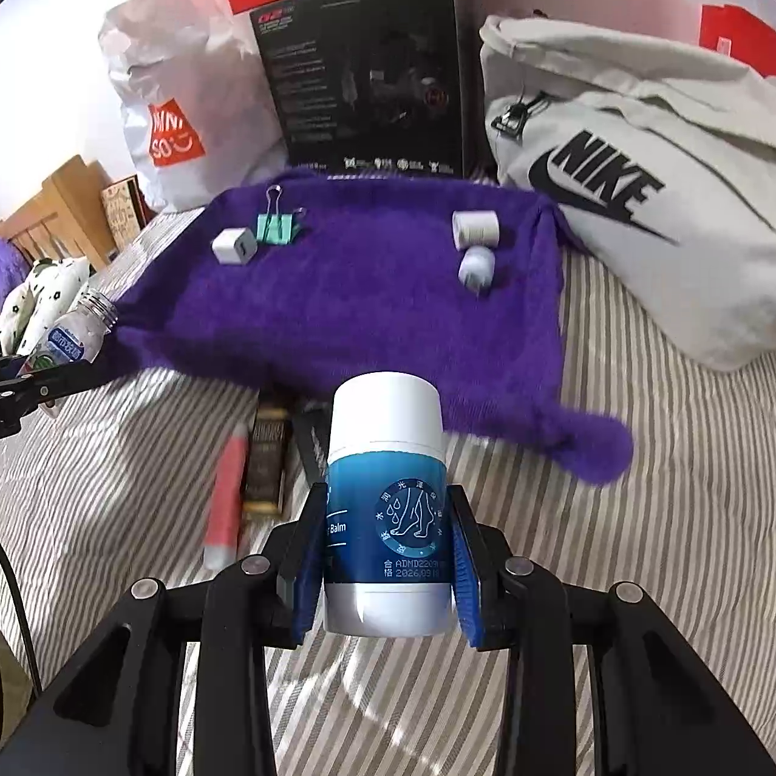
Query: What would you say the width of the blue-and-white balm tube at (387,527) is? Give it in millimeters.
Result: Roughly 31 mm.
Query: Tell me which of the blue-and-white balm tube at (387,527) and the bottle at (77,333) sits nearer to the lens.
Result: The blue-and-white balm tube.
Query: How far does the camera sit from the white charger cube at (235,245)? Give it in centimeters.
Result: Roughly 28.4 cm.
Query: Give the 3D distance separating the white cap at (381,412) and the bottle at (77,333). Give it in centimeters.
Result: Roughly 20.0 cm.
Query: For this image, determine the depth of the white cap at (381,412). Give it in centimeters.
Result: Roughly 10.3 cm.
